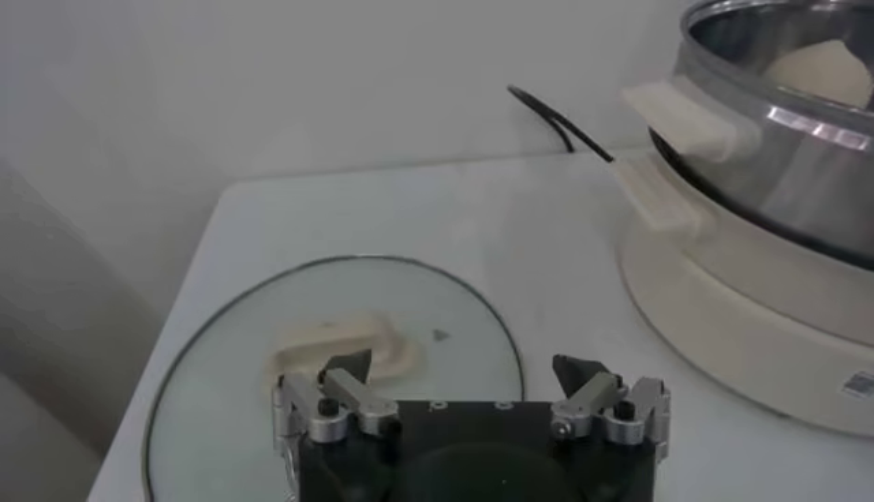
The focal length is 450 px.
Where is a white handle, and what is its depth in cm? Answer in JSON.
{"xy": [705, 131], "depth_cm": 25.0}
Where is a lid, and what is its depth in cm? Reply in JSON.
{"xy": [210, 460], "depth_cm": 30.7}
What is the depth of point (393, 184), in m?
0.555
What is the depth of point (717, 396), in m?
0.339
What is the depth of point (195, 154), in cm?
54.0
